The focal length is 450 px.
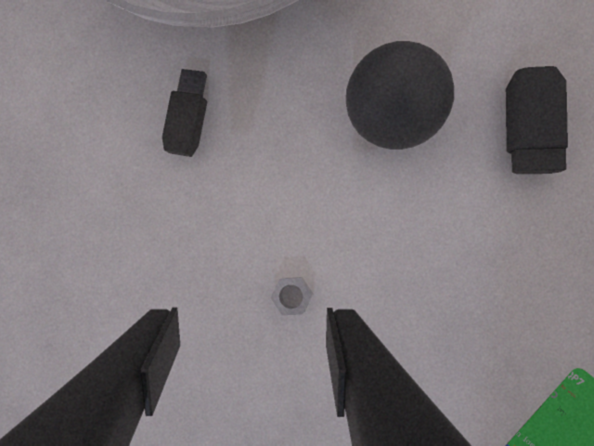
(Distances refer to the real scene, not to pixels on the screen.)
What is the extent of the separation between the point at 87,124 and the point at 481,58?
19.3 cm

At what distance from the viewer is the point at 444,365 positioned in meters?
0.198

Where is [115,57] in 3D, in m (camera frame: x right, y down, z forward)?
(-0.094, -0.086, 0.229)

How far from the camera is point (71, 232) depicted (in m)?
0.226

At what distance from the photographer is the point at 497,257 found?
0.650ft

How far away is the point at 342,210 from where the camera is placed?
0.208 metres

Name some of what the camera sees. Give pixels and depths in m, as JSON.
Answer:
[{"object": "plug", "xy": [186, 114], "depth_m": 0.211}, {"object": "nut", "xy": [283, 305], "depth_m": 0.202}, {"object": "ball", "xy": [400, 95], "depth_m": 0.167}]

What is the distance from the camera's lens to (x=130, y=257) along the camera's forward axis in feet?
0.723

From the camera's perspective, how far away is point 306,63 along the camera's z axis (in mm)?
216

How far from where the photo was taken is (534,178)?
19.9cm

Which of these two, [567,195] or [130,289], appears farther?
[130,289]

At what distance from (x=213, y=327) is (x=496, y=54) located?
0.584ft

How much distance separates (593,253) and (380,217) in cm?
8.7

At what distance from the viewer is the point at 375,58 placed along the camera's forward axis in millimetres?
173

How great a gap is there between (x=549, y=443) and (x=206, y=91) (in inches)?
8.53

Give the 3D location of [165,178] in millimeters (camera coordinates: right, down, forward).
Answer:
(-65, -22, 221)
